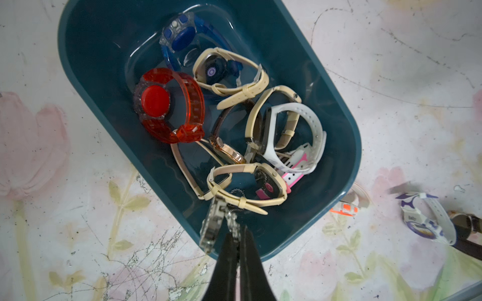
**Planning a pinch grasp on the beige-strapped watch at (246, 91): how wide is it?**
1.8 inches

**From where this photo was taken, how far away is the beige-strapped watch at (246, 91)?**
5.8 inches

**What's the z-distance of the dark teal storage box from the camera?**
5.8 inches

**If you measured straight from the dark teal storage box at (104, 28) to the beige-strapped watch at (246, 91) with a ruler, what would you get?**
5.3 inches

